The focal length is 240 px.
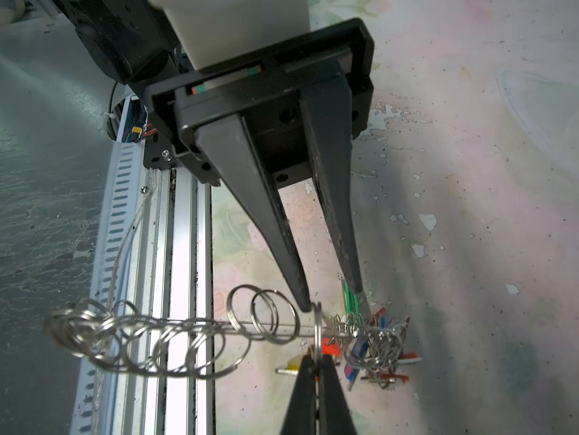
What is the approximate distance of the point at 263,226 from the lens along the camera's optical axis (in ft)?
0.305

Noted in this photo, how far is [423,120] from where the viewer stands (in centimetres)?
31.2

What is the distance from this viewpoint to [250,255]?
0.281m

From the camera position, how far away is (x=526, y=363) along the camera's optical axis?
0.196 metres

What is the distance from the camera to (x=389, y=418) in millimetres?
200

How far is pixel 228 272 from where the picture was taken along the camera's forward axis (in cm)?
27.7

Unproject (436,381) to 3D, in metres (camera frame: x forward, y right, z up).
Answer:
(0.203, 0.133, -0.139)

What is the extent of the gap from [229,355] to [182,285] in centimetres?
8.9

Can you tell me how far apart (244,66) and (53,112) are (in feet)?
1.546

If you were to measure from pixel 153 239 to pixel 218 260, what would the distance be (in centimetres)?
8.5

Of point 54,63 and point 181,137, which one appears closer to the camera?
point 181,137

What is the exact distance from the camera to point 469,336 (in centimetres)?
21.2

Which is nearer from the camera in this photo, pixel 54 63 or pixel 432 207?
pixel 432 207

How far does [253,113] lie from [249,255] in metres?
0.197

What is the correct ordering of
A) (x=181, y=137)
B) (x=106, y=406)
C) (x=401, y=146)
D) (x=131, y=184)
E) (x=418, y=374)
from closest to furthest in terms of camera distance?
(x=181, y=137)
(x=418, y=374)
(x=106, y=406)
(x=401, y=146)
(x=131, y=184)

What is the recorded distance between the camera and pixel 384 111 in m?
0.327

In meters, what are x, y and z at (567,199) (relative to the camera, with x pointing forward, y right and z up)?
(0.243, 0.311, 0.019)

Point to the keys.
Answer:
(294,364)
